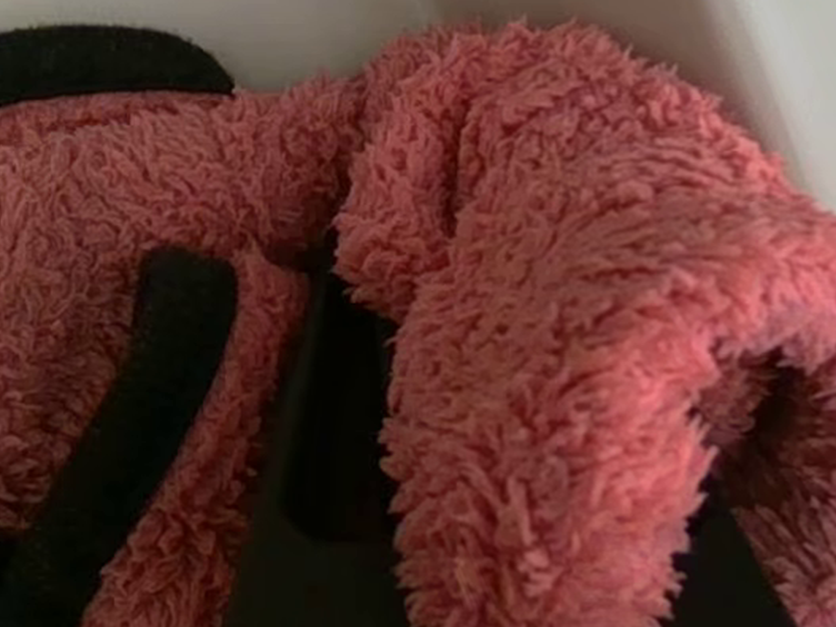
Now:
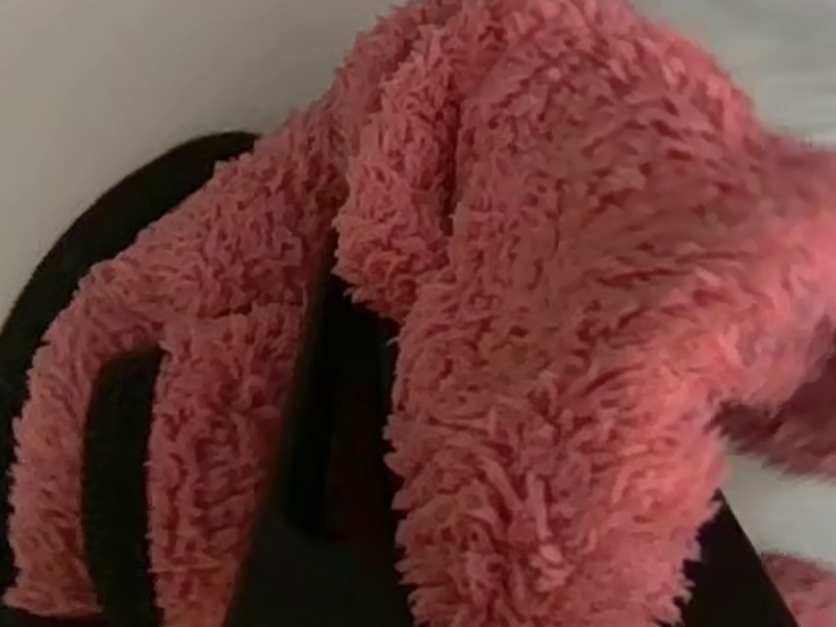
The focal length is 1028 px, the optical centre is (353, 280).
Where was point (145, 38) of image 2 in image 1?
out of view
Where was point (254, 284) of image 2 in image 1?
moved
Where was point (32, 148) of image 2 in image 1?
out of view
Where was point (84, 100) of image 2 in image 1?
out of view
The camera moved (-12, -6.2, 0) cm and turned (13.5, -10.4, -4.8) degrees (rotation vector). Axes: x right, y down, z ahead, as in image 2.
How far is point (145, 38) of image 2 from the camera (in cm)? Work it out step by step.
Match in image 1: out of view, so can't triangulate
Depth by eye: about 17.6 cm
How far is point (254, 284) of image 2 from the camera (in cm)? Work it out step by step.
Match in image 1: it moved, so can't triangulate
Depth by eye: about 11.2 cm
